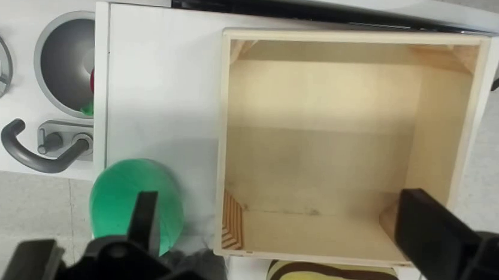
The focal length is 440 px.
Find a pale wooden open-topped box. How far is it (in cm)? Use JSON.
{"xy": [352, 105], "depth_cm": 28.8}
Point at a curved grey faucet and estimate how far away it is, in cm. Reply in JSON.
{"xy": [41, 164], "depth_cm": 57.0}
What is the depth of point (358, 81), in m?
0.283
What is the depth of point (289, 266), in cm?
29.1
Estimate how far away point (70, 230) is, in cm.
127.8
